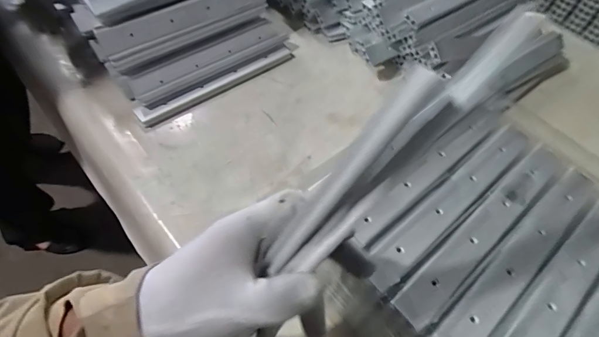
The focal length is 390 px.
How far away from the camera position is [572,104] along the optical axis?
0.613 meters

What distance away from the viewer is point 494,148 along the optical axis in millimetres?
411

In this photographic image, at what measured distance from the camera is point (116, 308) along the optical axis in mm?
221

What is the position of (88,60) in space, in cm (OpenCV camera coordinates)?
(-27.6, -14.0, 50.3)

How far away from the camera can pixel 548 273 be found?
33.7 centimetres

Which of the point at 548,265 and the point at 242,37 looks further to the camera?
the point at 242,37

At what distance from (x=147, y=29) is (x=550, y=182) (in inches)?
19.62

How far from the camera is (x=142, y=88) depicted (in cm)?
51.4

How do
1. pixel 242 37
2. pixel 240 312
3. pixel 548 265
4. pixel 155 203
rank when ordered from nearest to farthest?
pixel 240 312 < pixel 548 265 < pixel 155 203 < pixel 242 37

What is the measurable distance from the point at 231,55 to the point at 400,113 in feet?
1.454

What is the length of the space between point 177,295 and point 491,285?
260 millimetres

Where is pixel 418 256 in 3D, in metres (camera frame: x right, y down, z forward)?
(0.104, 0.077, 0.337)

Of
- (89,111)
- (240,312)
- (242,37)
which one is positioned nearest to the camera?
(240,312)

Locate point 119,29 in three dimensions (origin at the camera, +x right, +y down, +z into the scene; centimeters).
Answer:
(-21.9, -16.9, 46.9)

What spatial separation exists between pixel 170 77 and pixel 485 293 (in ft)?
1.509

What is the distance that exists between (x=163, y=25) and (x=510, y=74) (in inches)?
19.85

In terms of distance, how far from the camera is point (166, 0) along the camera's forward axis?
498 millimetres

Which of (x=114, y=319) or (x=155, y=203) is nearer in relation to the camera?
(x=114, y=319)

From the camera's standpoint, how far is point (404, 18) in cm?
55.7

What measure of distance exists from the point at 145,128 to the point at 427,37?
1.363 feet

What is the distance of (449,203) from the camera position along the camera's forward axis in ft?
1.212

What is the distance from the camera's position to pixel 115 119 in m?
0.514

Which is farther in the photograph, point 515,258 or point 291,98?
point 291,98
